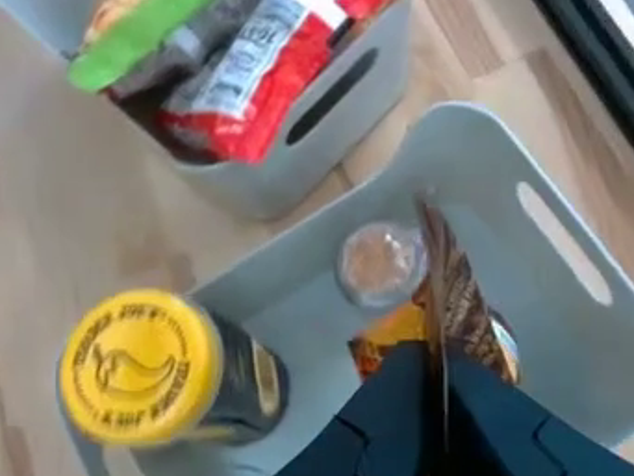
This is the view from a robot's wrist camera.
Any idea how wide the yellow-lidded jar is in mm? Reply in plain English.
The true width of the yellow-lidded jar is 47 mm.

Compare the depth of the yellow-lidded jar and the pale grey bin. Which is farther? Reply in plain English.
Given the yellow-lidded jar and the pale grey bin, the farther one from the lens is the pale grey bin.

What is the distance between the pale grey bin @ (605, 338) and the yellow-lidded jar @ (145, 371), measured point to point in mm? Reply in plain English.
The 3D distance between the pale grey bin and the yellow-lidded jar comes to 166 mm.

